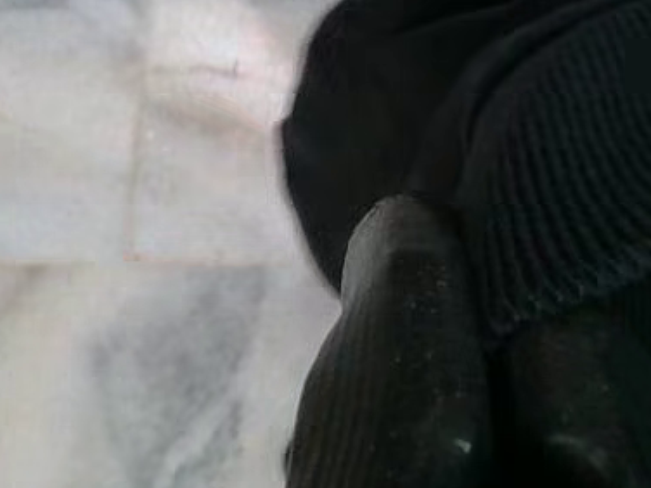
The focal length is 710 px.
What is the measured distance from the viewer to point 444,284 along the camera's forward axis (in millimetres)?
64

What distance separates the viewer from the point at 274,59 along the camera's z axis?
0.767 m

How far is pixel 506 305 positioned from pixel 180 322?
2.250 ft

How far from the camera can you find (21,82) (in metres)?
0.720

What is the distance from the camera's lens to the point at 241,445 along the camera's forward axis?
703 mm

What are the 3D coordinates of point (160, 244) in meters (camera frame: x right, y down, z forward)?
(-0.163, -0.001, 0.731)

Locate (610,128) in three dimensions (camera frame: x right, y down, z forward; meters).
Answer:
(0.031, -0.012, 0.071)

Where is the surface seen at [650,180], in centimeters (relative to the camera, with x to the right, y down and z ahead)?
(3.2, -0.6, 6.6)

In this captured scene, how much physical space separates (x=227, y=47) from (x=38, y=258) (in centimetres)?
28.5

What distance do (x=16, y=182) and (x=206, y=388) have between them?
0.892 ft

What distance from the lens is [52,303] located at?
2.330 ft

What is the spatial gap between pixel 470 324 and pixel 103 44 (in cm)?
75.0

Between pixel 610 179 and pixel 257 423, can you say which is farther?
pixel 257 423

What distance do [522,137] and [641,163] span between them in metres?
0.013

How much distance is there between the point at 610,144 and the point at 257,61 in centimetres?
72.7

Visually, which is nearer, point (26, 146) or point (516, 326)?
point (516, 326)

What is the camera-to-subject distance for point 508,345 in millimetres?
62

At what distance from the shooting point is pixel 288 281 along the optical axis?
749mm

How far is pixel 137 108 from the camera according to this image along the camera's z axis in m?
0.736

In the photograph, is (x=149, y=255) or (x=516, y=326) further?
(x=149, y=255)

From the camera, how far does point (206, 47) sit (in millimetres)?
755
